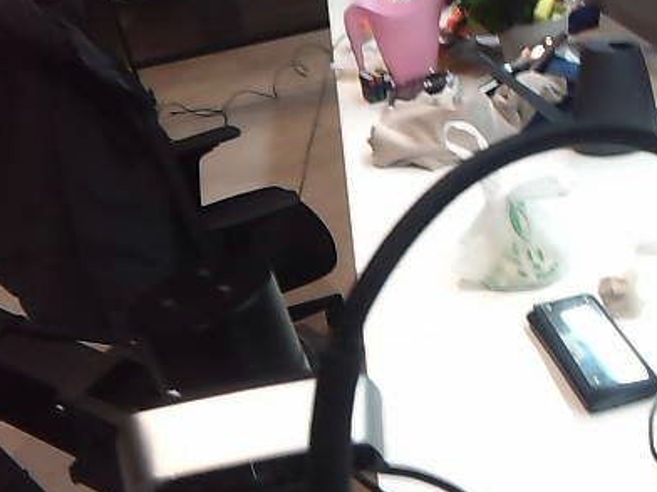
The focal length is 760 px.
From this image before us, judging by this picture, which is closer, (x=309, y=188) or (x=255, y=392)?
(x=255, y=392)

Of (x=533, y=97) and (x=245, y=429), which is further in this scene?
(x=533, y=97)

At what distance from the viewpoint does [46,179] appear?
157.2cm

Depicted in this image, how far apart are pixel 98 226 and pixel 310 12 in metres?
3.592

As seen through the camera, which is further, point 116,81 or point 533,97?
point 116,81

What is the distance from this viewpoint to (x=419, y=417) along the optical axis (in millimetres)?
810

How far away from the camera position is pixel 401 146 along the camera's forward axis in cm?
137.5

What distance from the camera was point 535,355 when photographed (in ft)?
2.798

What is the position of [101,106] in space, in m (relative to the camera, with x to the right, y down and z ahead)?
(-0.436, -0.270, 1.518)

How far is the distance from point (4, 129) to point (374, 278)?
1.657 m

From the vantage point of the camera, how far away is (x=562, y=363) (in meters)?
0.813

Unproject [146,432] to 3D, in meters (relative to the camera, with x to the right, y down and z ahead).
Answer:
(-0.050, 0.051, 0.215)

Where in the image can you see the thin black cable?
(518, 151)

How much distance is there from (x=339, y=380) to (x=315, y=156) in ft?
11.489

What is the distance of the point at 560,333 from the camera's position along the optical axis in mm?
840

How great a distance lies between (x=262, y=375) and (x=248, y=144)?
3.661 m

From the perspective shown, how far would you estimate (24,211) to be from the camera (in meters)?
1.633

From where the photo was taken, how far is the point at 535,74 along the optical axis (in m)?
1.366
